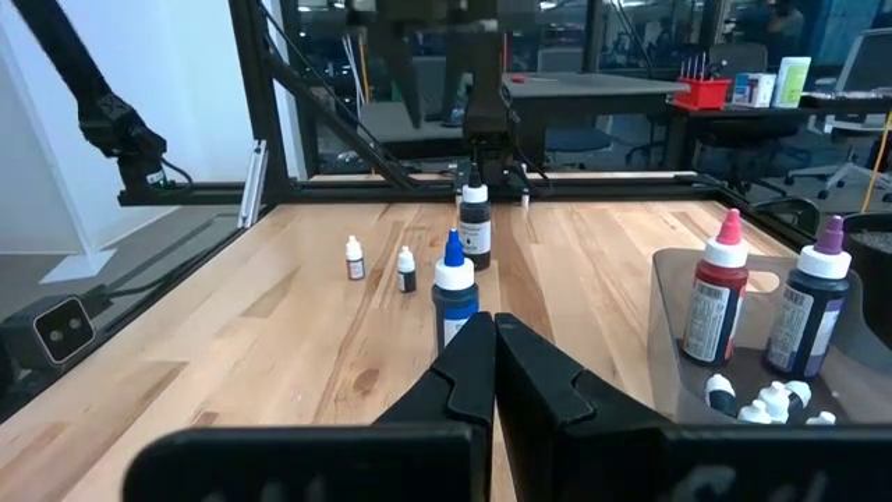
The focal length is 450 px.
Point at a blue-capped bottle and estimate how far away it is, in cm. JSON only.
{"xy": [453, 300], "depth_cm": 31.5}
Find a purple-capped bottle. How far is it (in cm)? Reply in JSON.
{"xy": [813, 307], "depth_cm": 30.9}
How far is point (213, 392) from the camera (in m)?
0.345
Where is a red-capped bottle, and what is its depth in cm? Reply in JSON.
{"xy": [718, 300], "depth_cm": 33.2}
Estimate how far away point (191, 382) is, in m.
0.355
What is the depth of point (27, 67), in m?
2.287
